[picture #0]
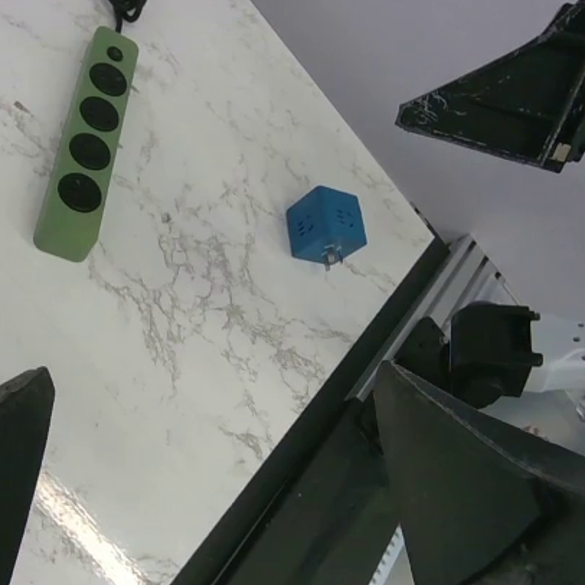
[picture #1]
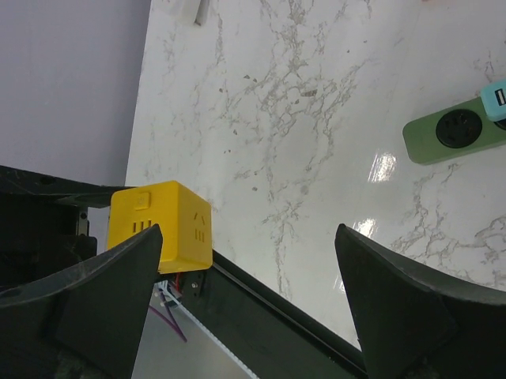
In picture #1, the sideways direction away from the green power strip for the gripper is left.
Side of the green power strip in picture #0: left.
